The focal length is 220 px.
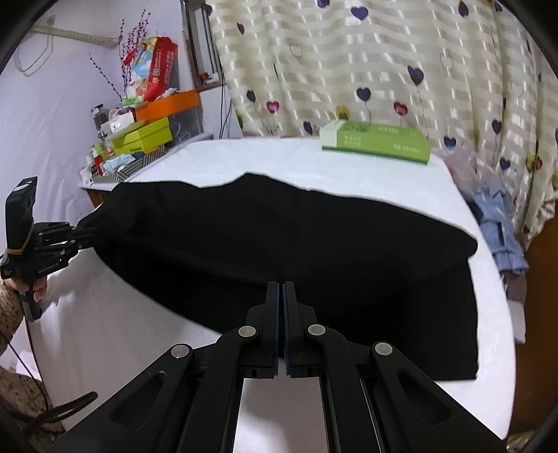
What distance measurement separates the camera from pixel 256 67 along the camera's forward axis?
0.549 metres

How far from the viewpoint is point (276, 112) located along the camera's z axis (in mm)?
664

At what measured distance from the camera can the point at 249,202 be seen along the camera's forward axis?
0.907 feet

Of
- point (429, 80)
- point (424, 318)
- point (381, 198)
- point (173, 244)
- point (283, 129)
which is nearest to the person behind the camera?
point (424, 318)

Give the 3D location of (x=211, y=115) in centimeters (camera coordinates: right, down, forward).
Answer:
(-28.1, -50.6, 78.5)

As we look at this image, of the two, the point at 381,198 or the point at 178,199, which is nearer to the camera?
the point at 381,198

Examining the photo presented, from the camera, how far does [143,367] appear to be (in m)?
0.129

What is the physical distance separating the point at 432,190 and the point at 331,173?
0.176m

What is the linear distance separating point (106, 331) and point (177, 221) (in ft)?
0.561

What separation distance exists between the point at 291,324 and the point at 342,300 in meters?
0.094

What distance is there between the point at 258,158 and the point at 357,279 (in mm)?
346

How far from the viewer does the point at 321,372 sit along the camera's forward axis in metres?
0.062

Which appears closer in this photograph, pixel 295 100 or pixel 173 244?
pixel 173 244

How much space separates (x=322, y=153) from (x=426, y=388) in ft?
1.428

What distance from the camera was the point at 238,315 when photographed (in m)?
0.163

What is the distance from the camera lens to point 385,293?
6.13 inches

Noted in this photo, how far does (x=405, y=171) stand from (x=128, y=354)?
0.472 m

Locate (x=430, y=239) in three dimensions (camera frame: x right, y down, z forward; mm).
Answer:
(167, 5, 191)

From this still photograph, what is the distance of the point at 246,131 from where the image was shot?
0.636 m

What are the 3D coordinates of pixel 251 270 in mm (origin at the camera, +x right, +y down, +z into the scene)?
(-24, 33, 193)

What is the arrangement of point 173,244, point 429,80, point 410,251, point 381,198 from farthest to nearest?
point 429,80
point 381,198
point 173,244
point 410,251

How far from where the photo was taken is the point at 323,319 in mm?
150
